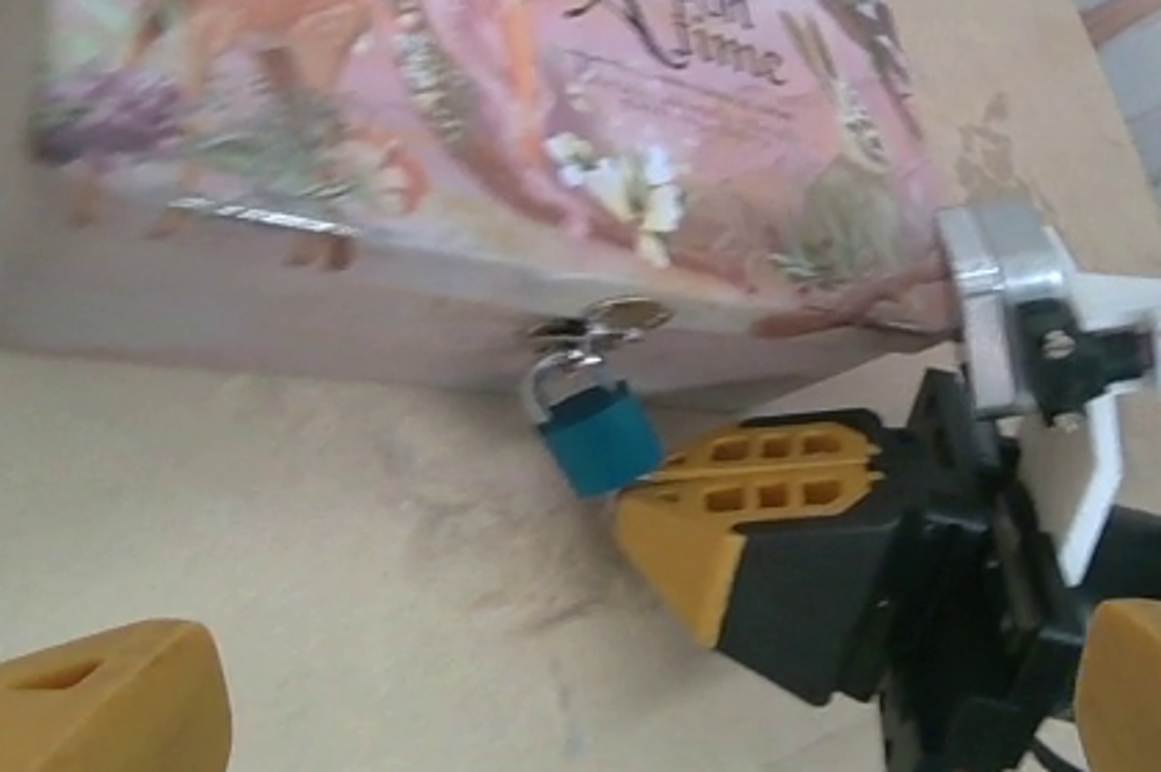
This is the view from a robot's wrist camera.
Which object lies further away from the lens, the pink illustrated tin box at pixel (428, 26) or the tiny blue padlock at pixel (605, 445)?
tiny blue padlock
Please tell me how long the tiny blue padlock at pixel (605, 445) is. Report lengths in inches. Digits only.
1.5
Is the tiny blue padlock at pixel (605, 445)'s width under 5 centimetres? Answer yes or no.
yes
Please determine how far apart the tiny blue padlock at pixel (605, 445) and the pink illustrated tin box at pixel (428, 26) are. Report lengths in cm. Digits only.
10.7
